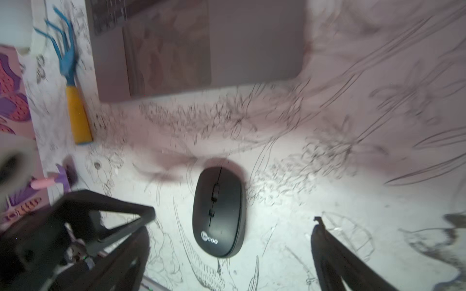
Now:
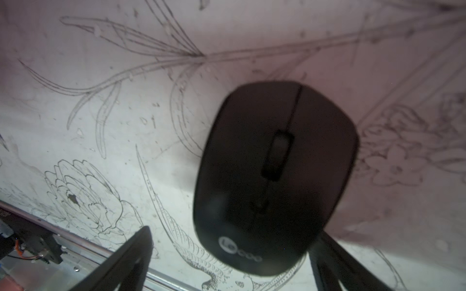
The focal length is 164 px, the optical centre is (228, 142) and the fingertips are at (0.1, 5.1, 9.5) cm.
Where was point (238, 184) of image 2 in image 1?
[204, 205]
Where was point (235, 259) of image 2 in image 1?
[207, 243]
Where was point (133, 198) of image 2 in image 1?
[170, 229]
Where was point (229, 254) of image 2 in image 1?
[205, 242]
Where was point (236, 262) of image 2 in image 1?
[208, 247]
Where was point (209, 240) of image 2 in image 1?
[197, 237]
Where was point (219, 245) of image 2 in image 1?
[201, 237]
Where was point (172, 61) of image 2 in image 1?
[186, 160]
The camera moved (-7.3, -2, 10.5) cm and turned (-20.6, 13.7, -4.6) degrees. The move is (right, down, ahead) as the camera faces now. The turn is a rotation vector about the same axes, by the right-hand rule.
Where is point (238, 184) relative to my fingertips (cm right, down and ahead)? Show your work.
Match in image 1: (204, 205)
Lens distortion: small
With the camera's turn undone = (204, 205) rotated by (20.6, -13.7, 4.6) degrees = (162, 141)
Parallax in x = 162 − 238 = -76 px
Pixels from centre = 162 − 228 = -66 px
Depth = (focal length × move right − pixels from centre × move ahead) / parallax = (164 × (-7.3) − (-66) × 10.5) / (-76) = (-1197.2 − (-693)) / (-76) = -504.2 / (-76) = 6.6 cm
Right of the camera = (x − centre x) × depth / focal length = (238 − 228) × 6.6 / 164 = 0.4 cm
Down from the camera = (y − centre y) × depth / focal length = (184 − 142) × 6.6 / 164 = 1.7 cm
Offset = (right, down, depth) − fingertips = (0.4, 1.7, 6.6) − (0.1, 5.1, 9.5) = (0.3, -3.4, -2.9) cm
If I closed now, would that point be between the fingertips? no
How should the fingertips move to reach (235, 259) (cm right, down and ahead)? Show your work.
Match in image 1: (207, 243)
Lens distortion: small
With the camera's turn undone = (207, 243) rotated by (20.6, -13.7, 4.6) degrees = (165, 174)
Parallax in y = 174 − 259 = -85 px
Pixels from centre = 174 − 142 = 32 px
Depth = (focal length × move down − pixels from centre × move ahead) / parallax = (164 × (-2) − 32 × 10.5) / (-85) = (-328 − 336) / (-85) = -664 / (-85) = 7.8 cm
Right of the camera ≈ 0.3 cm
Down from the camera ≈ 5.2 cm
Offset = (right, down, depth) − fingertips = (0.3, 5.2, 7.8) − (0.1, 5.1, 9.5) = (0.2, 0.1, -1.7) cm
If I closed now, would that point be between the fingertips? yes
